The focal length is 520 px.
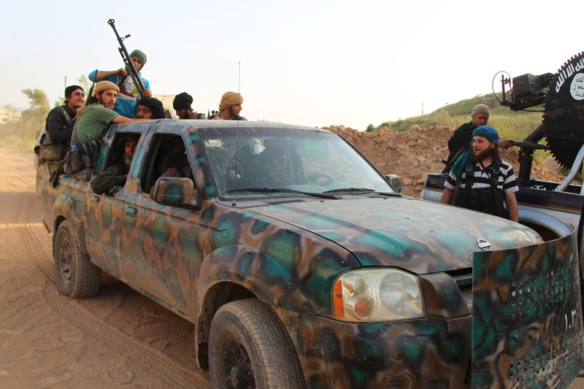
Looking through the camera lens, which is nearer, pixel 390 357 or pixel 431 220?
pixel 390 357

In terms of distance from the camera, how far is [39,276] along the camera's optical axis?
20.3ft

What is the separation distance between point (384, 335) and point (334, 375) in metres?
0.28

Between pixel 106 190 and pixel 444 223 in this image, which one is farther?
pixel 106 190

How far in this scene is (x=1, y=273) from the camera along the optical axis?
631 cm

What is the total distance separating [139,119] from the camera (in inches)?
224

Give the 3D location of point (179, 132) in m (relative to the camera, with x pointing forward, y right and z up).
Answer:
(3.90, -0.84, 0.46)

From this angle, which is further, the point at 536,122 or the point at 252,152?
the point at 536,122

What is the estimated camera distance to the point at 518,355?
92.7 inches

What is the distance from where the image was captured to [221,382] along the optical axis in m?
2.96

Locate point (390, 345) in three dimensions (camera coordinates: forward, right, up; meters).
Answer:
(2.24, 0.42, -0.65)

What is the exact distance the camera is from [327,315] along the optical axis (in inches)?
91.7

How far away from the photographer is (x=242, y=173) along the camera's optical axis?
3.56 m

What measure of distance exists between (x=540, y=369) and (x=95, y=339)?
3391 millimetres

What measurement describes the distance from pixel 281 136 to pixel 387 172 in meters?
10.7

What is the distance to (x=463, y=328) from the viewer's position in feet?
7.59

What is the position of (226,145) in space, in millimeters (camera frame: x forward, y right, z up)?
(3721, -465, 348)

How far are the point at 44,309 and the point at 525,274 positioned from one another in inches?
174

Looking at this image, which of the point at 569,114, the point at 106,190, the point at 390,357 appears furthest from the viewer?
the point at 569,114

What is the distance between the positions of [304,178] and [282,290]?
1.44 meters

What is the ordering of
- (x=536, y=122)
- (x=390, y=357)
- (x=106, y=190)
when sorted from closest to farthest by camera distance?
1. (x=390, y=357)
2. (x=106, y=190)
3. (x=536, y=122)

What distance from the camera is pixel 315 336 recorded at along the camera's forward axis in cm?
235

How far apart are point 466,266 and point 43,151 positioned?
537cm
